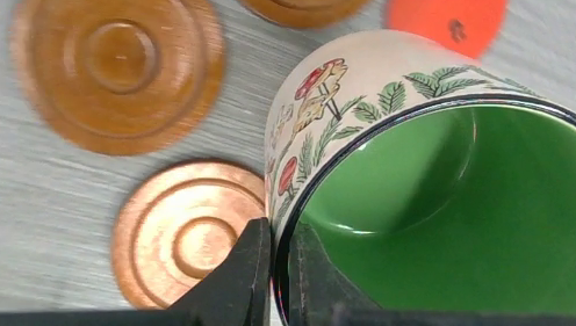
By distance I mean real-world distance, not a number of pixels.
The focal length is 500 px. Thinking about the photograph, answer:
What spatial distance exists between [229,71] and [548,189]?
0.188m

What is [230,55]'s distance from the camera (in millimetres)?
292

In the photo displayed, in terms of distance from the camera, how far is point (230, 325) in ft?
0.243

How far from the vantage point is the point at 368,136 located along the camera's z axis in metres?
0.121

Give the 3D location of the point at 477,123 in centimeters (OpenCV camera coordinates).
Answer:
(7.2, -1.5, 18.9)

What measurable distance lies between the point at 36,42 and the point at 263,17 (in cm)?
12.2

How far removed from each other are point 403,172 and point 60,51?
0.186 meters

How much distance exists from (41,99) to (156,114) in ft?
0.195

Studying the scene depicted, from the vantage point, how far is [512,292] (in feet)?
0.545

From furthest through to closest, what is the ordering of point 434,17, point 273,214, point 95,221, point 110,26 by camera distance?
1. point 434,17
2. point 95,221
3. point 110,26
4. point 273,214

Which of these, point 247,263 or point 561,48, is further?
point 561,48

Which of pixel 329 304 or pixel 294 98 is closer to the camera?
pixel 329 304

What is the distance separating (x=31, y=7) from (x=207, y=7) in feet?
0.291

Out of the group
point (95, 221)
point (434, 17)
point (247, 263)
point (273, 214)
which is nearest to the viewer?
point (247, 263)

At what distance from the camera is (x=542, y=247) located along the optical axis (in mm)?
163

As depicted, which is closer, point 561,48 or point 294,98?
point 294,98

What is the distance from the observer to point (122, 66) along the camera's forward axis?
0.891 ft

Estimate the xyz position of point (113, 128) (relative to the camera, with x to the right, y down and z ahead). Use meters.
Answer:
(-0.096, -0.019, 0.276)

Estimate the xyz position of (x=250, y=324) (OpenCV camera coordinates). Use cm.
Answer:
(-0.6, 2.6, 8.0)

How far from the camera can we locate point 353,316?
1.55 inches

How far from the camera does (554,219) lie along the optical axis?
0.161m

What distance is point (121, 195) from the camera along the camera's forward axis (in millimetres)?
292

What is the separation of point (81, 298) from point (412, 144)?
8.65 inches
